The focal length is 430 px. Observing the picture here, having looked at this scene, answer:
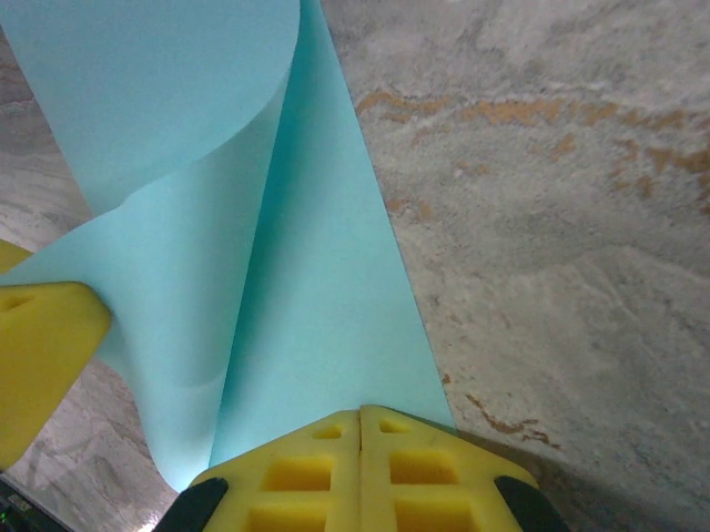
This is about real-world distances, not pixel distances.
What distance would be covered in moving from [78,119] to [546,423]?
13.5cm

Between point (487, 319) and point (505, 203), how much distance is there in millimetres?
19

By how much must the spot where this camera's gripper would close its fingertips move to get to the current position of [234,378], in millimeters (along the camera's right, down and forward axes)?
(-33, -6, 19)

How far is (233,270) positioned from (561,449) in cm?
6.8

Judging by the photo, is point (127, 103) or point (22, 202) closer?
point (127, 103)

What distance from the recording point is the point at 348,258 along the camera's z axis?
8.0cm

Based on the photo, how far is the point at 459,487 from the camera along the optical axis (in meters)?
0.061

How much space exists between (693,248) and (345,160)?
50 millimetres

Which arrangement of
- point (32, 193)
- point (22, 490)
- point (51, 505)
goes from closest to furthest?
point (32, 193) < point (51, 505) < point (22, 490)

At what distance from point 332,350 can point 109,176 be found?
0.081m

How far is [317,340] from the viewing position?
0.298 feet

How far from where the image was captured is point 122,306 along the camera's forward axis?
102 millimetres

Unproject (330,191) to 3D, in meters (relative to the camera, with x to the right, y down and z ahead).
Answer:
(-0.005, -0.013, 0.077)

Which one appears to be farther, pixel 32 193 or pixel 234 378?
pixel 32 193

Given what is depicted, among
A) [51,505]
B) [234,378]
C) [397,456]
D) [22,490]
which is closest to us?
[397,456]

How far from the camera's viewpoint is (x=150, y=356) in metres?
0.103

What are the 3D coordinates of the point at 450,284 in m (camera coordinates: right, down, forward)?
(0.016, 0.003, 0.071)

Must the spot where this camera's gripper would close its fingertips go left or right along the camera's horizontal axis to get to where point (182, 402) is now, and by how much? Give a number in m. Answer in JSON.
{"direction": "left", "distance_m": 0.045}

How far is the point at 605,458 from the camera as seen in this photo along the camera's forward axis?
66 mm

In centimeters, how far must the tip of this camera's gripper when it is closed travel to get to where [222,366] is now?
3.6

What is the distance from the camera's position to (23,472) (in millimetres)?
348

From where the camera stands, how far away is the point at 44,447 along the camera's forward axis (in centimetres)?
27.6

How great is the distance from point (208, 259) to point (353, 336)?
32mm

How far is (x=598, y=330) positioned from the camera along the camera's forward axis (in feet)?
0.199

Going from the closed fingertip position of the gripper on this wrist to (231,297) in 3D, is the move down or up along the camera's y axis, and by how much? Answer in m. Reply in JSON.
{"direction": "up", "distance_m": 0.029}

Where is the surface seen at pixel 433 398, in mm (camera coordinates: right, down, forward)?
(14, 25, 81)

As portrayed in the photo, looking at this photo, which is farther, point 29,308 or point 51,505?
point 51,505
